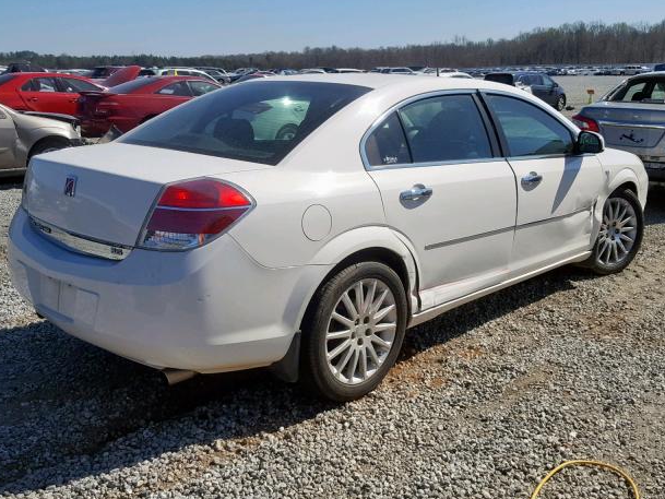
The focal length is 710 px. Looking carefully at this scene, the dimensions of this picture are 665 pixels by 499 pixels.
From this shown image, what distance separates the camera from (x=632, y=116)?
26.6 feet

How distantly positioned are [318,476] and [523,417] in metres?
1.12

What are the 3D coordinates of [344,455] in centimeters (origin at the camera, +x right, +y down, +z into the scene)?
(5, 91, 313)

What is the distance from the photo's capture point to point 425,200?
3.72 metres

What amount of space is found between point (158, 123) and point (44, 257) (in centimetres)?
115

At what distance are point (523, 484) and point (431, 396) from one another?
832mm

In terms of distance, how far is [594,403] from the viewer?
11.9ft

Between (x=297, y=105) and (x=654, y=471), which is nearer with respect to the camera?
(x=654, y=471)

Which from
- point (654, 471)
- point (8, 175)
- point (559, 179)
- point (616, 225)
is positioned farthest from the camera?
point (8, 175)

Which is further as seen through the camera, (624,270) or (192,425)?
(624,270)

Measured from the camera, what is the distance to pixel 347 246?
3308 mm

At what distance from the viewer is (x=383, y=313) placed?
11.9ft

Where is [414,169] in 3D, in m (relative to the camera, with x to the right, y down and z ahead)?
(0.43, -0.42, 3.75)

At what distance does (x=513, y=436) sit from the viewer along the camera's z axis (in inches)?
130

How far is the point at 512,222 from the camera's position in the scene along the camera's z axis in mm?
4319

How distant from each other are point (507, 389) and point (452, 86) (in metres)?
1.79

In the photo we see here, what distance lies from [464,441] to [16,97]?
13.6 metres

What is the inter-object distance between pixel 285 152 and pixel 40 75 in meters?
13.2

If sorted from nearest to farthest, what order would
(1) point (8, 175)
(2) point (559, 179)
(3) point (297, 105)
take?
(3) point (297, 105)
(2) point (559, 179)
(1) point (8, 175)

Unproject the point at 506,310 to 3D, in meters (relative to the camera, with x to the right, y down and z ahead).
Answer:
(1.22, 0.43, 5.00)

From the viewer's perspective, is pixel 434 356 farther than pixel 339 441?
Yes

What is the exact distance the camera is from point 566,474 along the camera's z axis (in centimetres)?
302

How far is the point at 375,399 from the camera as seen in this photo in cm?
366
